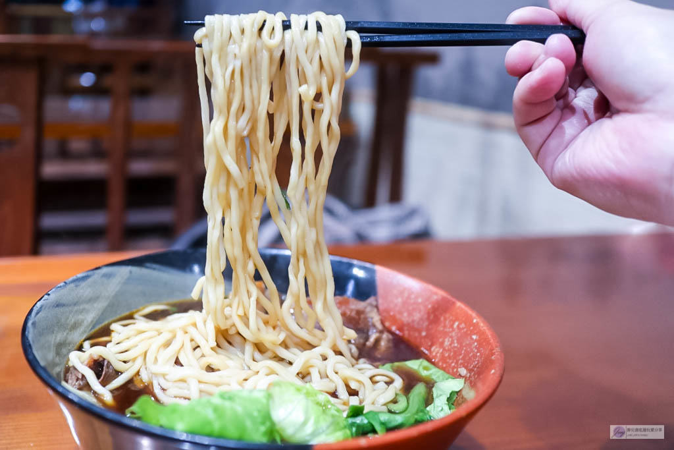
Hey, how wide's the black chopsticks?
8 mm
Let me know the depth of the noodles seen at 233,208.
415 mm
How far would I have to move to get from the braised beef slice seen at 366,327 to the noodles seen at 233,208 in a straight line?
91 mm
